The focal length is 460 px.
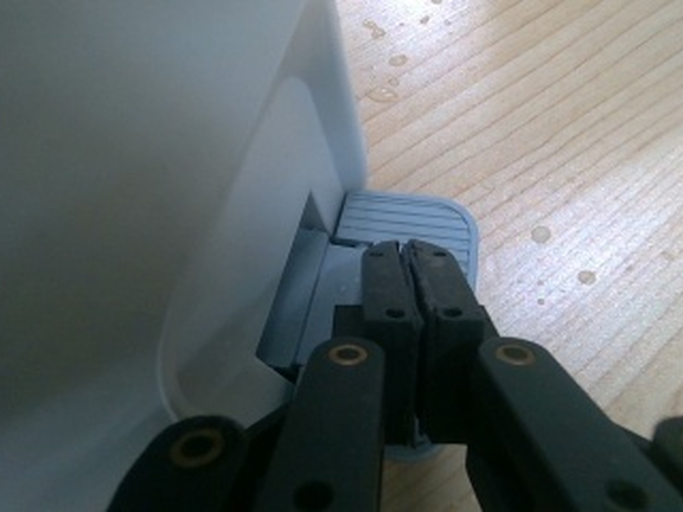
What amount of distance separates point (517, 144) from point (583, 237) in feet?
0.123

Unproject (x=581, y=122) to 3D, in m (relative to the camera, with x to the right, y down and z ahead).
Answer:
(0.075, -0.042, 0.142)

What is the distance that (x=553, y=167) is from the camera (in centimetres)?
13.6

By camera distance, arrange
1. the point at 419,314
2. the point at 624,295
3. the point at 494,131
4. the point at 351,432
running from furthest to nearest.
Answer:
the point at 494,131 → the point at 624,295 → the point at 419,314 → the point at 351,432

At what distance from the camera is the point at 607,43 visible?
0.156m

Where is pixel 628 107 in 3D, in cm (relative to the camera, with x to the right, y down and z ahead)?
(9.0, -4.6, 14.1)

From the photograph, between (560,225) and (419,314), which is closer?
(419,314)

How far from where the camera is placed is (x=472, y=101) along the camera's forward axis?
0.508 ft

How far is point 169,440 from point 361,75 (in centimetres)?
14.8

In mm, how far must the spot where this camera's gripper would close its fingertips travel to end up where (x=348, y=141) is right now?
36

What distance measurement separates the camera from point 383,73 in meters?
0.170

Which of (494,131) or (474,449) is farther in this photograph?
(494,131)

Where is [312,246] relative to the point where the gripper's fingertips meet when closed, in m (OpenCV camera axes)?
(-0.021, -0.004, 0.004)

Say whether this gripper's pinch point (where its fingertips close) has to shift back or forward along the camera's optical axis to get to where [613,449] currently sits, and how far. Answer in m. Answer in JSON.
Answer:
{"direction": "back", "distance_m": 0.060}

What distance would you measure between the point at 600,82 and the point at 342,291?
115 mm

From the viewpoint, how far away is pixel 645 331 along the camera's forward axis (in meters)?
0.108

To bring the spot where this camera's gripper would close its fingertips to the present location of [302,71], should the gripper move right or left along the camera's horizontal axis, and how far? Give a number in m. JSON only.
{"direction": "left", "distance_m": 0.021}

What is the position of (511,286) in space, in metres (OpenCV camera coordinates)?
(0.045, 0.008, 0.121)

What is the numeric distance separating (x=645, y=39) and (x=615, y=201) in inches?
2.73

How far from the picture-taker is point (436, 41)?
0.566 feet

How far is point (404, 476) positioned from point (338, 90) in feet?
0.287

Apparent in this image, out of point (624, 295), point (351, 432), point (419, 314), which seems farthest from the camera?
point (624, 295)

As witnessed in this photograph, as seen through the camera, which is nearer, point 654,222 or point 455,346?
point 455,346

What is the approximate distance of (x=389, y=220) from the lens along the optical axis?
0.394 ft

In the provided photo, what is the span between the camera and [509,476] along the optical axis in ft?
0.199

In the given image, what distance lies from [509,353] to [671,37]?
0.147 metres

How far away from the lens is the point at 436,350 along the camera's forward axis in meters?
0.076
